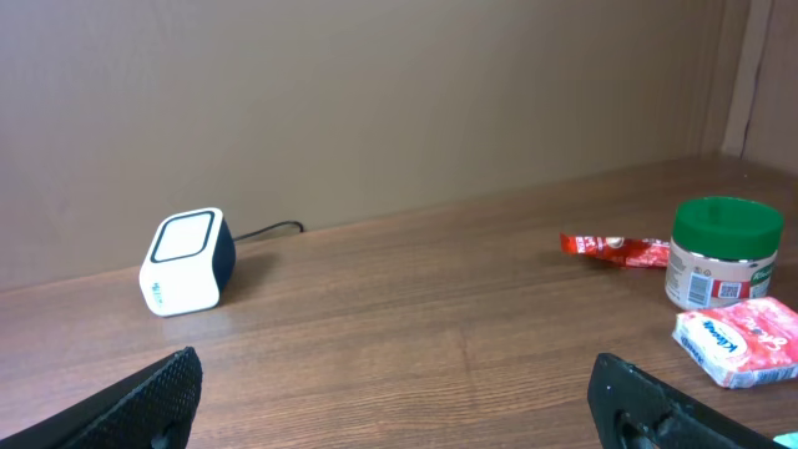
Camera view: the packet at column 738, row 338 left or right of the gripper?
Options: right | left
right
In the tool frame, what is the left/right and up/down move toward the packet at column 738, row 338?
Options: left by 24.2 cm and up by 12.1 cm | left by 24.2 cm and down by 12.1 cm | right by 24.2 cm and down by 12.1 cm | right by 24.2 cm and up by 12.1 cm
right by 24.2 cm and down by 12.1 cm
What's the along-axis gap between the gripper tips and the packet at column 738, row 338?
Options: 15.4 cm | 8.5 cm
15.4 cm
